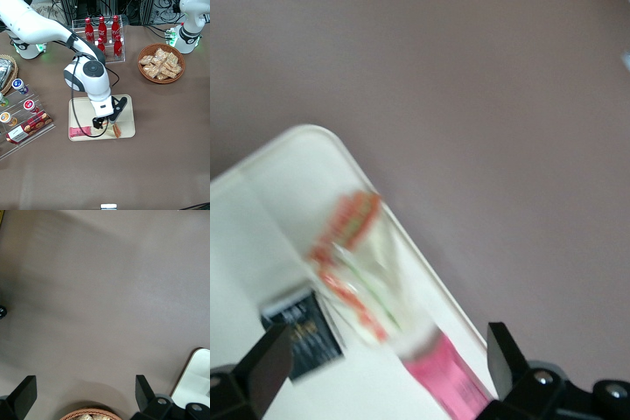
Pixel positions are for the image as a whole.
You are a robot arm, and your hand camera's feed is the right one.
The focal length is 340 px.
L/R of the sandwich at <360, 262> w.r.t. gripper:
left
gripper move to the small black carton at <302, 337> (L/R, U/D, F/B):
left: 9 cm; down: 8 cm; forward: 15 cm
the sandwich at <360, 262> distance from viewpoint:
34 cm
